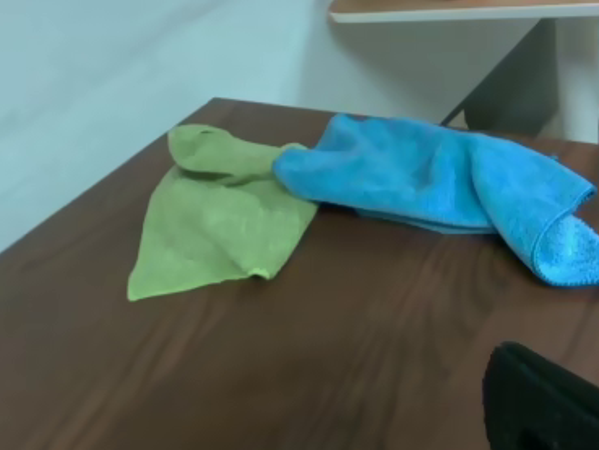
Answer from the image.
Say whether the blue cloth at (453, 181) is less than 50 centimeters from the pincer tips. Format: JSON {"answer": true}
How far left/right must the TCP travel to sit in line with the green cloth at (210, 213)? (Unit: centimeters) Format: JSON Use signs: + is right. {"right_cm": -2.2}
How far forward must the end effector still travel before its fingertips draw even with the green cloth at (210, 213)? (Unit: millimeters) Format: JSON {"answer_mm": 406}
